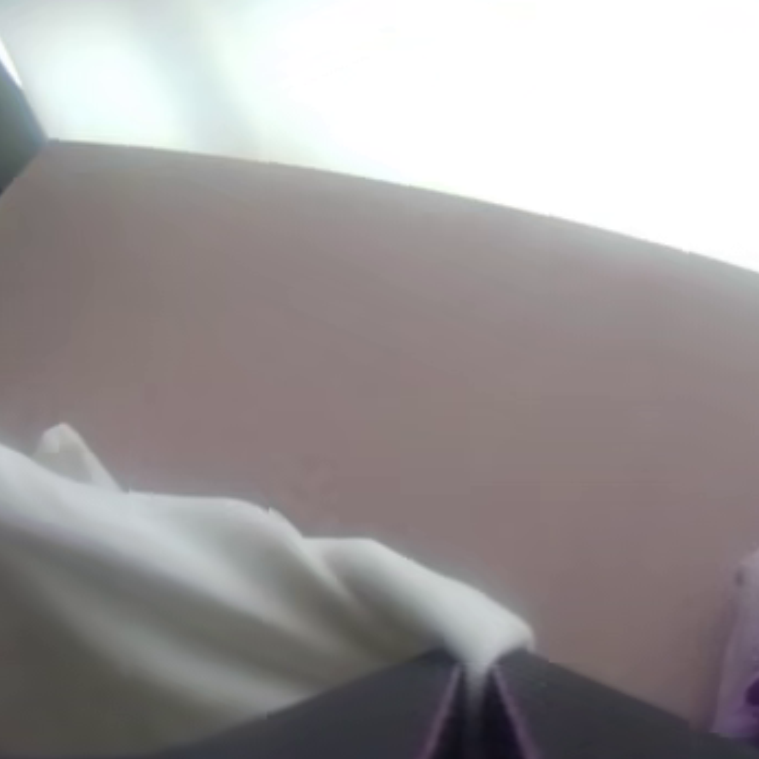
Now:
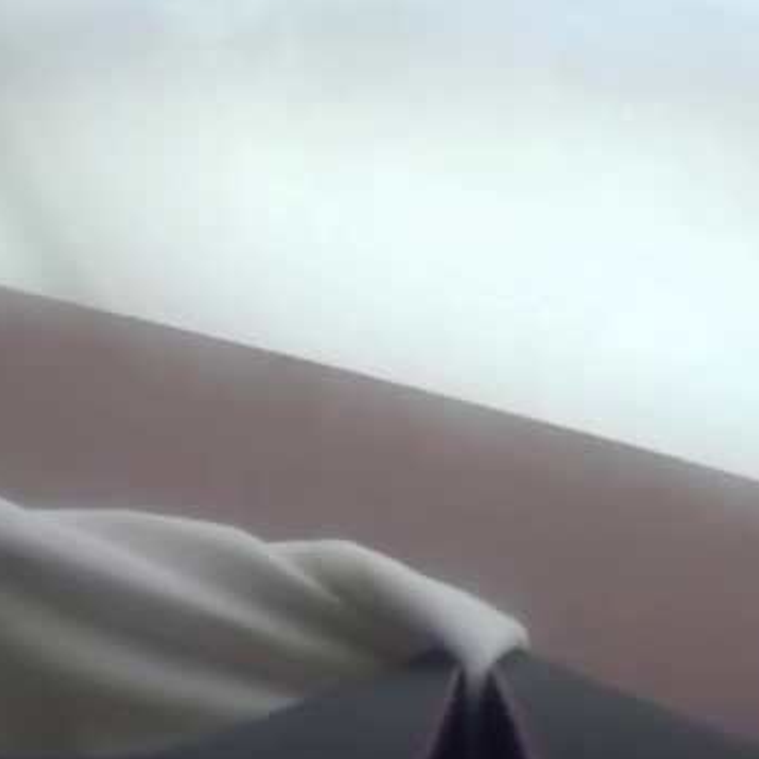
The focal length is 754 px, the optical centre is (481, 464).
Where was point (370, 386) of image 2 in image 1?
[574, 226]
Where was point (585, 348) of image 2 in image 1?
[740, 223]
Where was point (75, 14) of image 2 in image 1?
out of view
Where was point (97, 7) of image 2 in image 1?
out of view
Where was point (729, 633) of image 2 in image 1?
out of view
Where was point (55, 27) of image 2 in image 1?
out of view
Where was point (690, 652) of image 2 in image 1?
out of view
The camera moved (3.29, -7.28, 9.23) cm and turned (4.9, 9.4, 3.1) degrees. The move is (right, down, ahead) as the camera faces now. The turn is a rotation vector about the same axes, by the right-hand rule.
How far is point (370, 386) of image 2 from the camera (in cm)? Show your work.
Match in image 1: (574, 226)
Lens distortion: too large to triangulate
Estimated depth ≈ 39.0 cm
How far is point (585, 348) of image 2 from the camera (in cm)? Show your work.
Match in image 1: (740, 223)
Lens distortion: too large to triangulate
Estimated depth ≈ 50.0 cm
